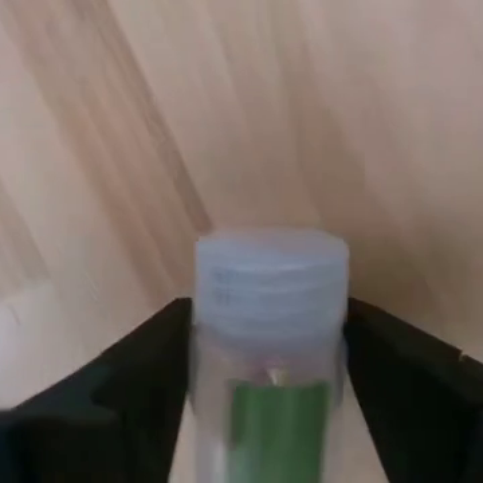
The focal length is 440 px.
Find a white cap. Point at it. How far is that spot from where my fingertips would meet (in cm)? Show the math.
Where the fingertips would meet: pixel (276, 315), depth: about 10.9 cm
White cap: pixel (273, 270), depth: about 8.5 cm
Forward = object depth - fingertip depth = 8.5 - 10.9 = -2.4 cm
Right of the fingertips: about -0.3 cm
Down from the fingertips: about -1.3 cm
Total distance = sqrt(forward^2 + right^2 + down^2) = sqrt((-2.4)^2 + (-0.3)^2 + (-1.3)^2) = 2.7 cm
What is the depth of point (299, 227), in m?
0.106
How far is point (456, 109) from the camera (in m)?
0.096
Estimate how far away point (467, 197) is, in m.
0.100
